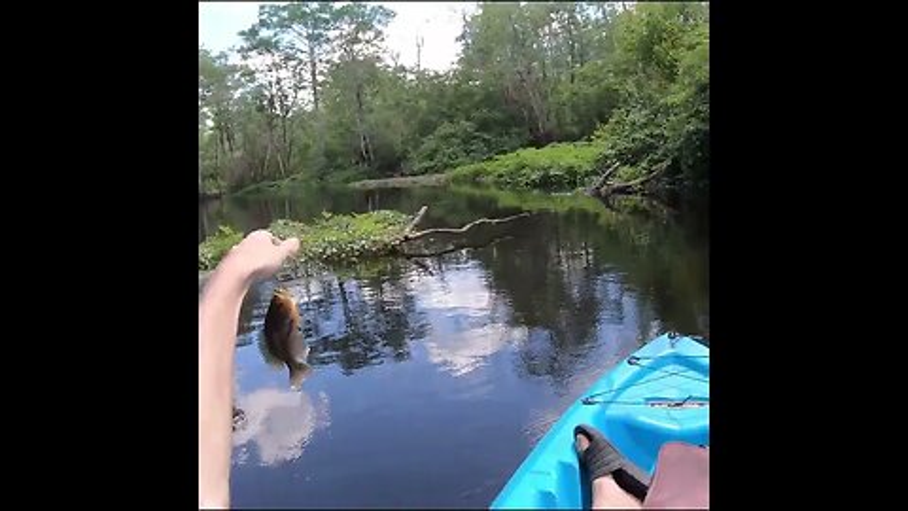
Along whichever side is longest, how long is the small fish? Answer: Around 18 cm.
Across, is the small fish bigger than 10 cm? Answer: Nope.
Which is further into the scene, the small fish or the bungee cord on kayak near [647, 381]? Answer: The bungee cord on kayak.
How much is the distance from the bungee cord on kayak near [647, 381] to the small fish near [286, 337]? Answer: Around 110 cm.
